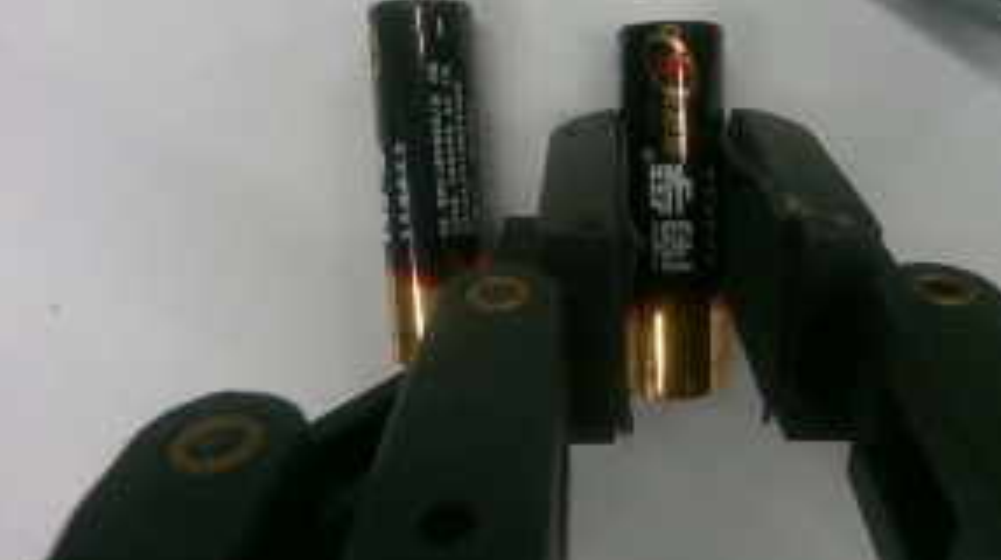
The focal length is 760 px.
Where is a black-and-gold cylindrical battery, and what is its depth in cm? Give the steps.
Position in the image: (421, 26)
Edges: (383, 182), (478, 175)
Apparent span = sqrt((478 - 383)^2 + (182 - 175)^2) = 95 px
Real span ≈ 1.2 cm
Distance from the camera = focal length * real span / apparent span = 760 * 1.2 / 95 = 9.6 cm
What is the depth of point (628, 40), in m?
0.088
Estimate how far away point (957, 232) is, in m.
0.108
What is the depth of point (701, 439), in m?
0.114
